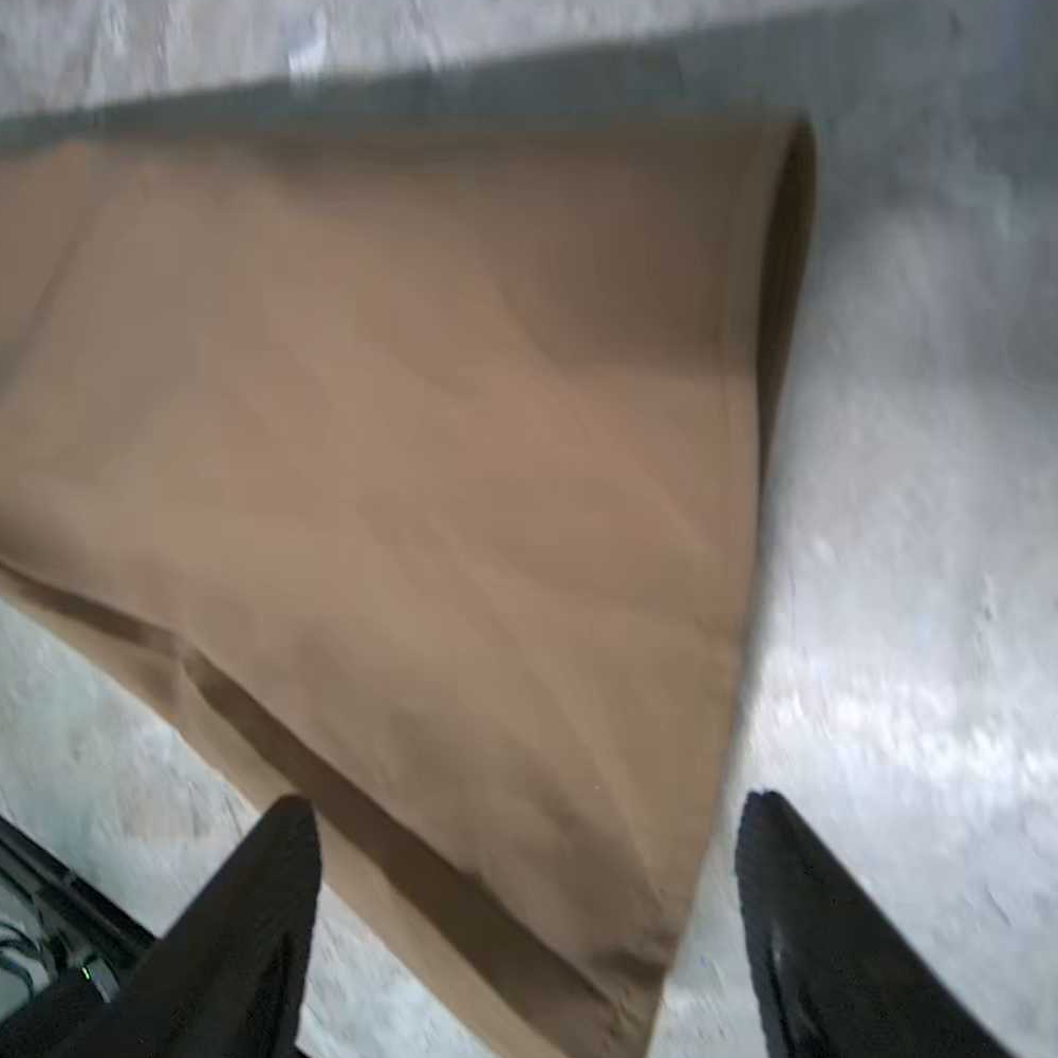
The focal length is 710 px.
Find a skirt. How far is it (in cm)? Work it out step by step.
Location: (355, 459)
Opposite edges: (346, 902), (363, 132)
Apparent size = √((363 - 346)² + (902 - 132)²) = 770 px
Physical size ≈ 24.6 cm
Distance = focal length × physical size / apparent size = 710 × 24.6 / 770 = 22.7 cm
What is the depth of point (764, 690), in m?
0.167
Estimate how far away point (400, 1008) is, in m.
0.275
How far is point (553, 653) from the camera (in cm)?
19.0
